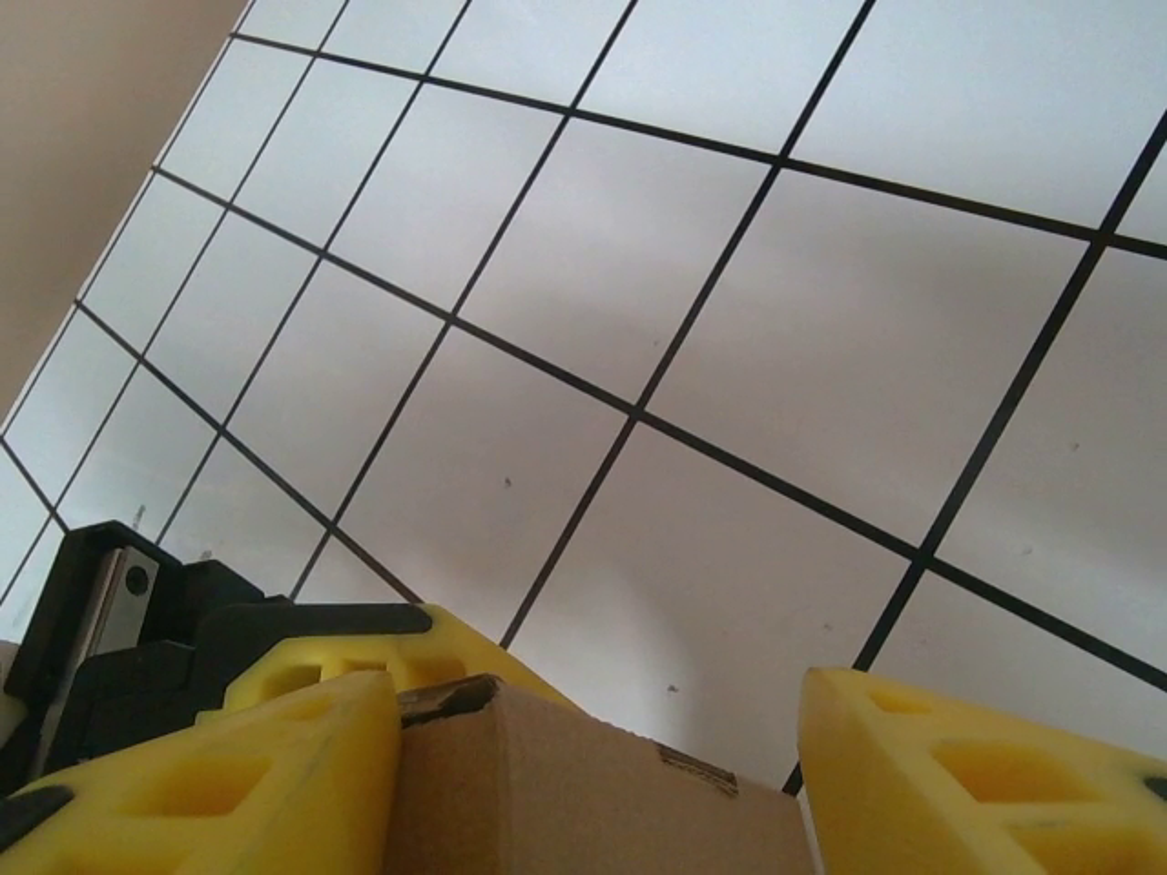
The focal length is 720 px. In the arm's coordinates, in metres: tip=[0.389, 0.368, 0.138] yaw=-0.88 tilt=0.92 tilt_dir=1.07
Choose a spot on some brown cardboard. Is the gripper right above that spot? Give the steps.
Brown cardboard: pixel (516, 784)
Where the gripper would land: (608, 711)
Gap right in the picture ≈ -0.006 m
Gap up in the picture ≈ -0.008 m
Picture right, in the arm's axes = (cos(yaw), sin(yaw)) = (cos(-0.88), sin(-0.88)) = (0.637, -0.771)
Picture up, in the arm's axes = (-sin(yaw), cos(yaw)) = (0.771, 0.637)
Move = gap right * picture right + gap up * picture up = -0.006 * (0.637, -0.771) + (-0.008) * (0.771, 0.637) = (-0.010, 0.000) m
New position = tip + move = (0.389, 0.368) + (-0.010, 0.000) = (0.379, 0.368) m
Length of the move = sqrt((-0.010)^2 + 0.000^2) = 0.010 m
Lined up (within 0.02 m)? 0.010 < 0.02, so yes
